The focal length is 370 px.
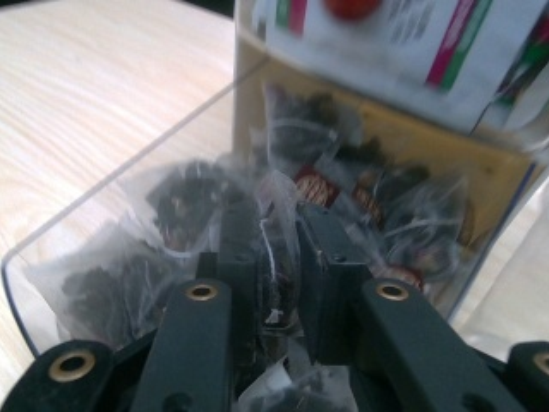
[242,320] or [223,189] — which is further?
[223,189]

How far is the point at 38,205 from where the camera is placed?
21.3 centimetres

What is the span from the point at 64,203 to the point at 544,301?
27.7 centimetres

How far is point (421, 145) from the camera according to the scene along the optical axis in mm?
160

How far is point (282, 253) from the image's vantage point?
93 mm

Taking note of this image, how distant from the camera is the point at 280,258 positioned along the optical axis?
9.2 centimetres

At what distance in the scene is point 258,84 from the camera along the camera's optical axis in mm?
171

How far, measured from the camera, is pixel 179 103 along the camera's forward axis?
31.1 centimetres

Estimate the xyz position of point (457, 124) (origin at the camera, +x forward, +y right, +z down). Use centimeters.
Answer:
(11.4, 5.3, -2.4)

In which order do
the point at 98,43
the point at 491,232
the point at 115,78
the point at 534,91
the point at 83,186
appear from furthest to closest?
the point at 98,43 > the point at 115,78 > the point at 83,186 > the point at 491,232 > the point at 534,91

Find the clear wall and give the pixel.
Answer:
[91, 224]

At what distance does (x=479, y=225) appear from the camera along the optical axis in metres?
0.142

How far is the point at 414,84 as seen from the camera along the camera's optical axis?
113 mm

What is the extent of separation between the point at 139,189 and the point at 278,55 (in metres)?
0.076

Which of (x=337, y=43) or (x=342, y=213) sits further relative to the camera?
(x=342, y=213)

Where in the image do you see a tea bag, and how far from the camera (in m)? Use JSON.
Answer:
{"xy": [271, 287], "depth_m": 0.089}

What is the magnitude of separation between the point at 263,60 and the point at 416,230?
0.094m

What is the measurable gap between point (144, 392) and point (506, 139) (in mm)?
120

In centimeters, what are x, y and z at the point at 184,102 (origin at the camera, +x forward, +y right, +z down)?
(31.5, -7.8, -8.9)
